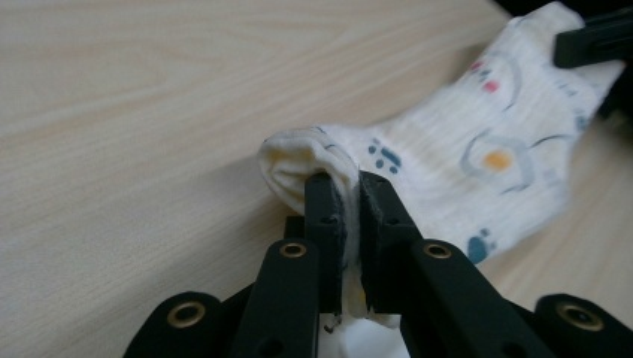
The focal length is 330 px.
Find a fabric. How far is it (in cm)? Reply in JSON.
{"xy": [471, 152], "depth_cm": 17.1}
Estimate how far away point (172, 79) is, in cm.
15.1
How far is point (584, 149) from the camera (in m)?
0.241
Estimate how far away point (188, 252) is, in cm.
11.5
